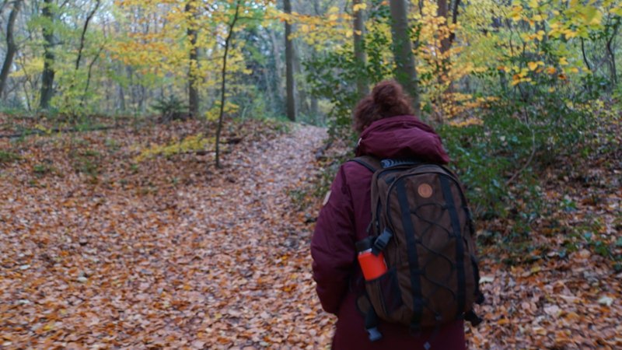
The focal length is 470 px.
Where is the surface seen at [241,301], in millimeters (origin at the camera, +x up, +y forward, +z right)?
(-1678, 6230, -924)

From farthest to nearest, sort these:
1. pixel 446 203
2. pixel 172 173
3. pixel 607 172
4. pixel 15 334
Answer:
pixel 172 173
pixel 607 172
pixel 15 334
pixel 446 203

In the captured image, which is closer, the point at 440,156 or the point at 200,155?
the point at 440,156

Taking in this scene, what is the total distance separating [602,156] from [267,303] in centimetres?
538

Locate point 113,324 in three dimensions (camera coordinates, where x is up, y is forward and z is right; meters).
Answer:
(-1.74, 5.44, -2.29)

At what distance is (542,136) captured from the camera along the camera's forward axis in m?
6.73

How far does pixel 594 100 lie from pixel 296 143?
10021 mm

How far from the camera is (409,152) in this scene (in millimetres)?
2102

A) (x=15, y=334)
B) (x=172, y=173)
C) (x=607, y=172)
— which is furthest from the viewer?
(x=172, y=173)

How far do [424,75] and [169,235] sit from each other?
18.0 feet

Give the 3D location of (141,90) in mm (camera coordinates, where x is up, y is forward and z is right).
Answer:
(4638, 25797, -9298)

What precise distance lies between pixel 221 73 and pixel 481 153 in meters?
11.2

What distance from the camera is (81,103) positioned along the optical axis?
13.4m

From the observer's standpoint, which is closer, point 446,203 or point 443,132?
point 446,203

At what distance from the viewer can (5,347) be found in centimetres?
456

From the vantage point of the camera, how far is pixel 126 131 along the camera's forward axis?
16156 mm

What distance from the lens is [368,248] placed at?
6.61 feet

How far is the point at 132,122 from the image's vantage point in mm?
17172

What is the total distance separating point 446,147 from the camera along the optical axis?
21.3ft

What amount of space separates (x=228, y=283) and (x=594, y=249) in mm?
4695

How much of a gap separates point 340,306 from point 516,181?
5.45m

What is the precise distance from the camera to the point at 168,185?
1180 cm

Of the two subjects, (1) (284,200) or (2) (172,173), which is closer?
(1) (284,200)
